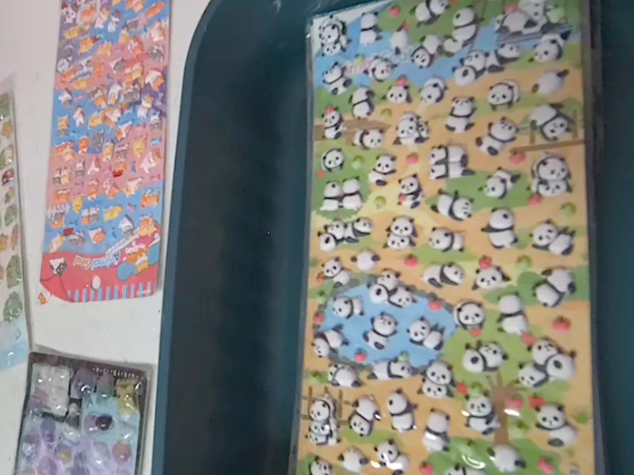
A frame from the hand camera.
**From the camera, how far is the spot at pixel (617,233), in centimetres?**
It's roughly 24.4 centimetres from the lens.

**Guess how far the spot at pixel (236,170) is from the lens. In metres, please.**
Close to 0.274 metres.

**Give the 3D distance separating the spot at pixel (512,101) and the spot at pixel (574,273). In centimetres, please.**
Approximately 6.3 centimetres.

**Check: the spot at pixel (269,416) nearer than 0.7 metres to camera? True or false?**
true

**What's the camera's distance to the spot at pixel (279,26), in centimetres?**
Maybe 28.0 centimetres.

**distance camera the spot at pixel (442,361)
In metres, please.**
Its depth is about 0.250 metres.

